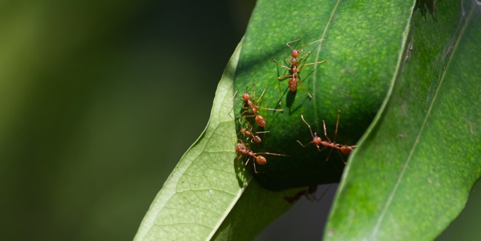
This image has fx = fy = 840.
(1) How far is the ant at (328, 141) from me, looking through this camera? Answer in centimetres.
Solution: The distance from the camera to the ant at (328, 141) is 15.9 cm.
